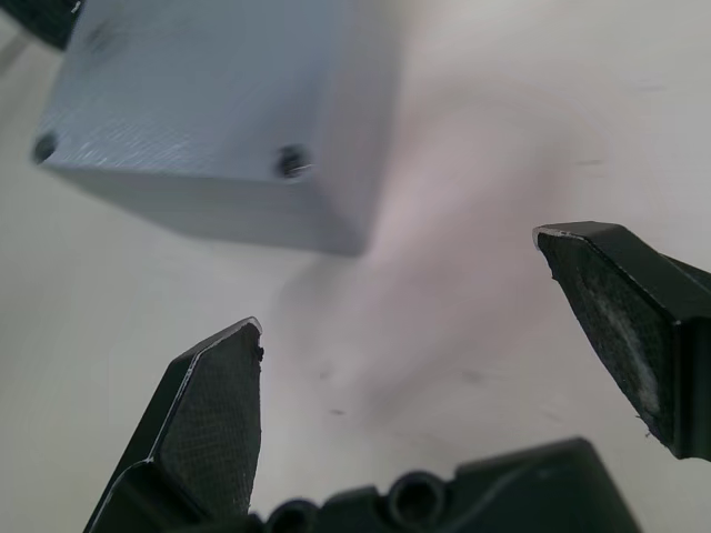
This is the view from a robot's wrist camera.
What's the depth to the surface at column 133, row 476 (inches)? Around 2.5 inches.
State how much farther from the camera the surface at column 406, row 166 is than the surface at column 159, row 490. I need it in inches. Around 2.8 inches.
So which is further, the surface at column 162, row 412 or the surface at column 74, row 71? The surface at column 74, row 71.
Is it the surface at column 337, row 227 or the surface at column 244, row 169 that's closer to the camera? The surface at column 244, row 169.
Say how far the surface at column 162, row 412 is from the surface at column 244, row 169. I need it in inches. Around 2.0 inches.
